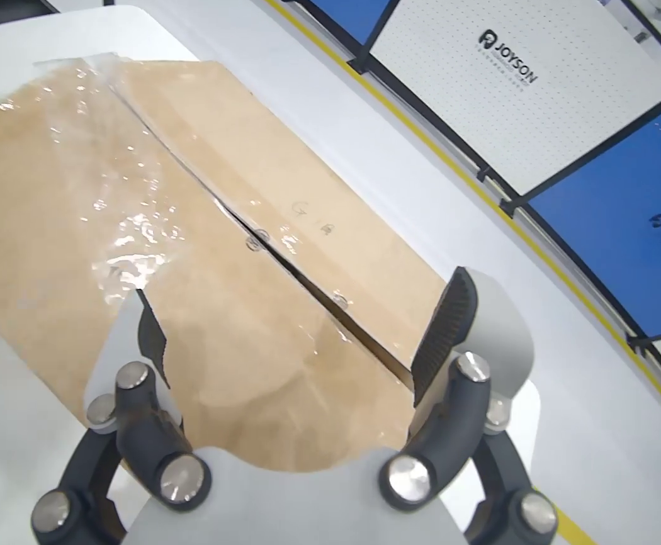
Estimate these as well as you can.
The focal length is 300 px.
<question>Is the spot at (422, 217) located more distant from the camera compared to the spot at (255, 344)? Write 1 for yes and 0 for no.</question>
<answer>1</answer>
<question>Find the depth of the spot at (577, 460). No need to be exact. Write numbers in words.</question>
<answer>One hundred forty-seven centimetres.</answer>
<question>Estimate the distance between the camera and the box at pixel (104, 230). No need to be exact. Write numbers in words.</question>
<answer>Fourteen centimetres.</answer>
